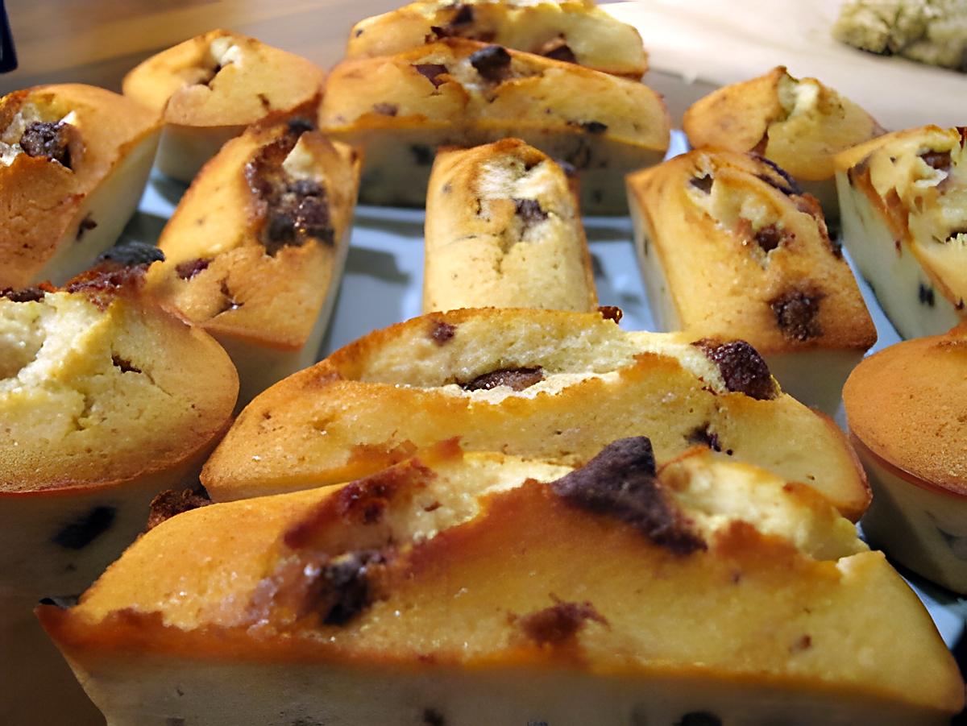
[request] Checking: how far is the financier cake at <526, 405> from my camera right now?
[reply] Roughly 0.202 m.
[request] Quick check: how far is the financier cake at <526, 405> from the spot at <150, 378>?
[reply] Close to 0.061 m.
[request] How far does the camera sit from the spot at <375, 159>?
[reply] It's about 0.286 m away.
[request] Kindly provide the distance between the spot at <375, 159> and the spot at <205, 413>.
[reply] My estimate is 0.093 m.
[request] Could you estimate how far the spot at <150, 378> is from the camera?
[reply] Close to 0.214 m.
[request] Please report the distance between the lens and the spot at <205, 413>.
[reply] Estimated at 0.212 m.
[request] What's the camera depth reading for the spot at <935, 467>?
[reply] It's 0.202 m away.
